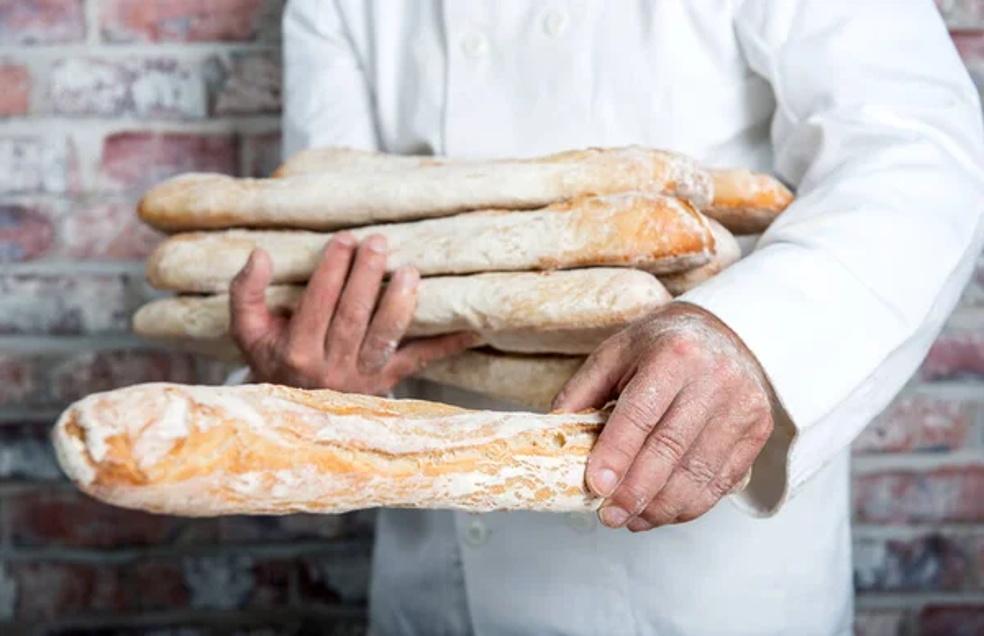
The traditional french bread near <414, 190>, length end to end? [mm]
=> I'd guess 464 mm.
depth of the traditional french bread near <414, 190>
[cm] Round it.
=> Approximately 128 cm.
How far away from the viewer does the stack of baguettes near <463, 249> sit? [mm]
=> I'd say 1260 mm.
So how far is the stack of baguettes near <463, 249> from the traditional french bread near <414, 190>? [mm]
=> About 68 mm.
